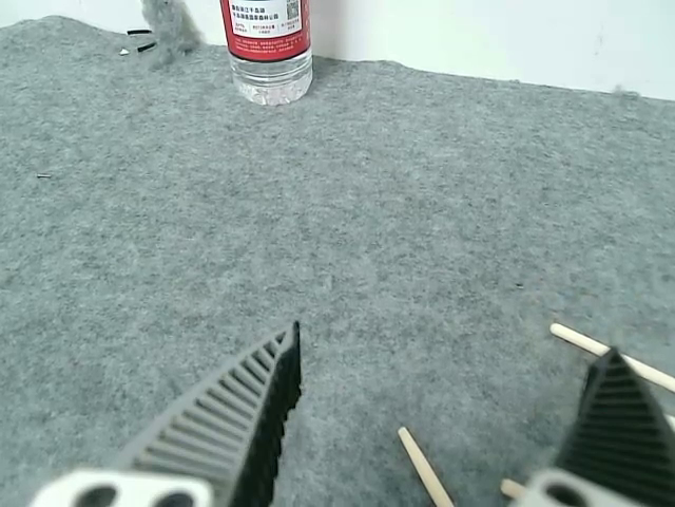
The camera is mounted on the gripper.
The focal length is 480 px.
**Question:** depth check: the surface at x=592, y=228 beyond the surface at x=436, y=429?
(a) Yes (b) No
**Answer:** a

**Question:** Distance of the surface at x=363, y=198 relative to the surface at x=592, y=228?
(a) 132 millimeters (b) 237 millimeters
**Answer:** a

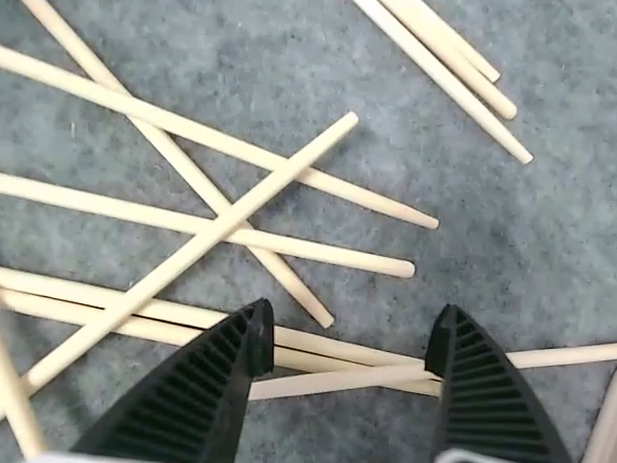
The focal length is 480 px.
**Question:** depth check: the surface at x=11, y=402 beyond the surface at x=61, y=140?
(a) Yes (b) No
**Answer:** b

**Question:** Distance of the surface at x=61, y=140 relative to the surface at x=149, y=29?
(a) 21 millimeters (b) 102 millimeters (c) 46 millimeters (d) 223 millimeters
**Answer:** c

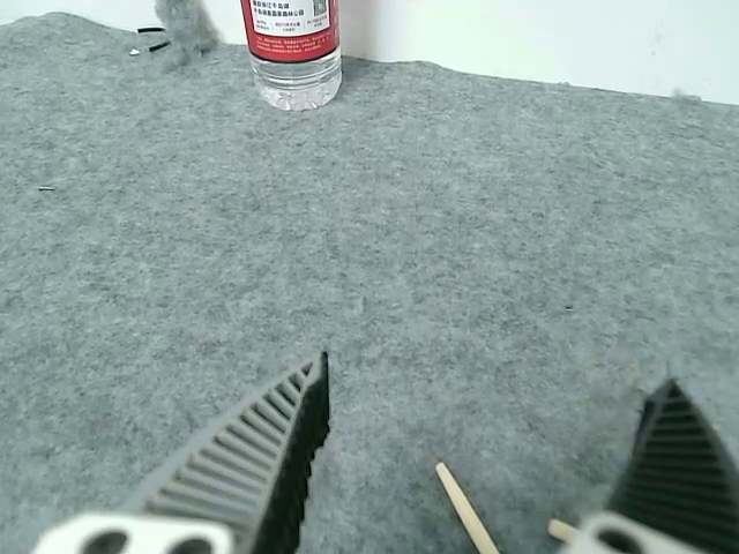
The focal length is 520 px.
**Question:** depth check: the surface at x=366, y=506 beyond the surface at x=290, y=293?
(a) Yes (b) No
**Answer:** b

**Question:** Distance of the surface at x=290, y=293 relative to the surface at x=586, y=412?
(a) 51 millimeters (b) 31 millimeters (c) 84 millimeters (d) 139 millimeters
**Answer:** d

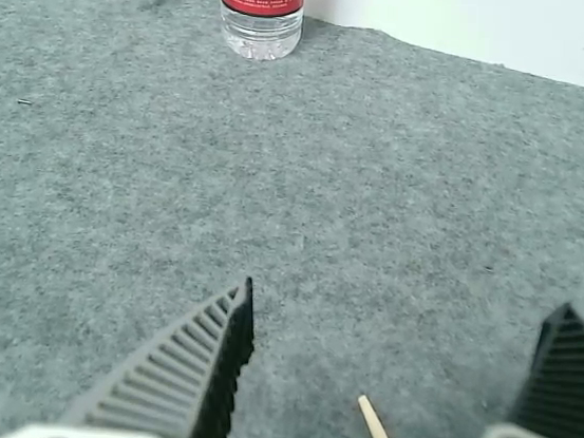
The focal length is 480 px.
**Question:** depth check: the surface at x=48, y=235 beyond the surface at x=321, y=160?
(a) No (b) Yes
**Answer:** a

**Question:** Distance of the surface at x=321, y=160 relative to the surface at x=528, y=129?
(a) 323 millimeters (b) 153 millimeters
**Answer:** b

